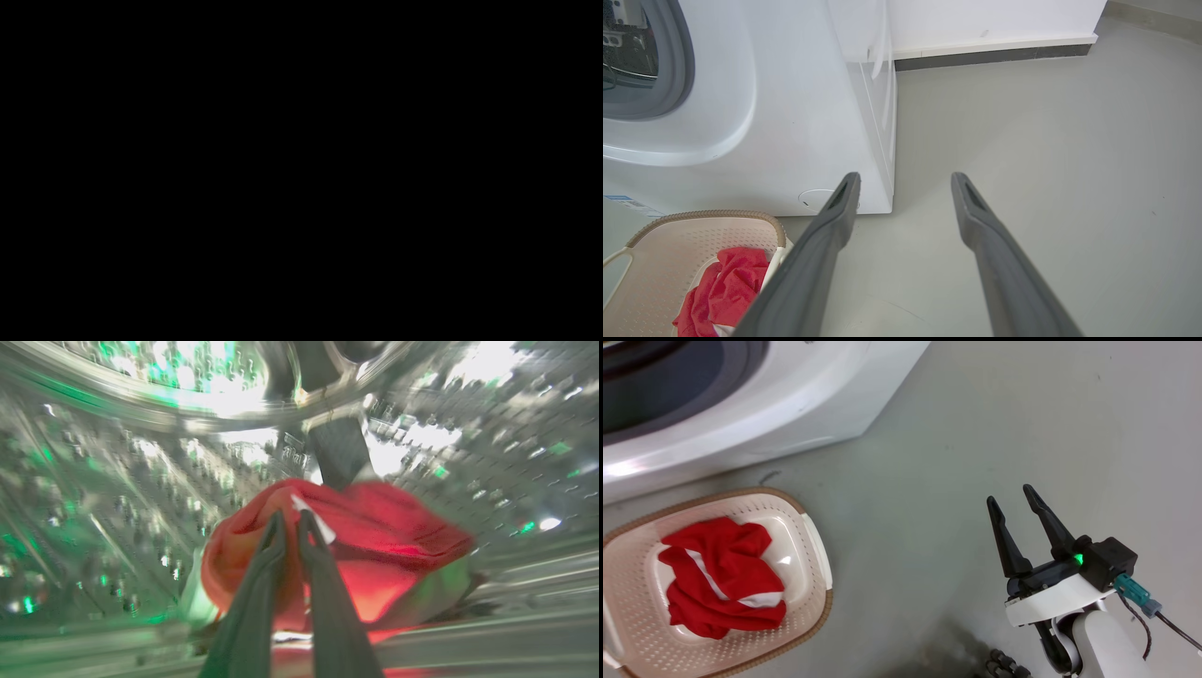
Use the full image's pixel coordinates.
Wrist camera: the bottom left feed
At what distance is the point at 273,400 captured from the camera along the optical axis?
0.998 ft

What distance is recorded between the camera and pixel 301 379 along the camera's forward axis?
29.7 cm

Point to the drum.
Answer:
(117,482)
